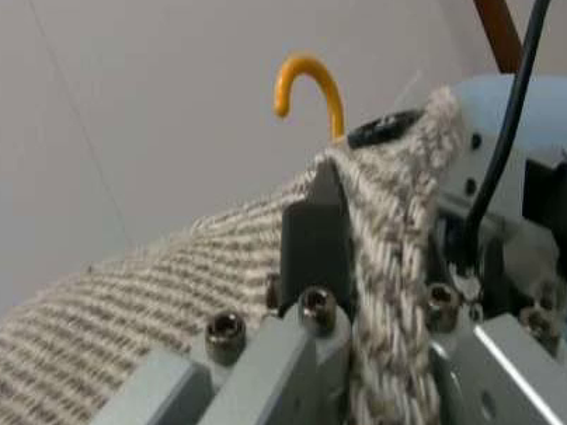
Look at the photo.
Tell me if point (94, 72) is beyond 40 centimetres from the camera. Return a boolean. true
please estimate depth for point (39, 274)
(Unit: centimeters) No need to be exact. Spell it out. sixty-seven centimetres
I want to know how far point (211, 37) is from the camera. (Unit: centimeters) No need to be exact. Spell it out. seventy-six centimetres
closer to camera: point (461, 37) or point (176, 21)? point (176, 21)
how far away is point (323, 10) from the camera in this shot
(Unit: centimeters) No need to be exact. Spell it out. eighty-two centimetres
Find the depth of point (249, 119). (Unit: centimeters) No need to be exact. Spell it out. seventy-nine centimetres
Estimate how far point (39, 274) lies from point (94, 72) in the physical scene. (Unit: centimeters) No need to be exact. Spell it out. twenty-four centimetres
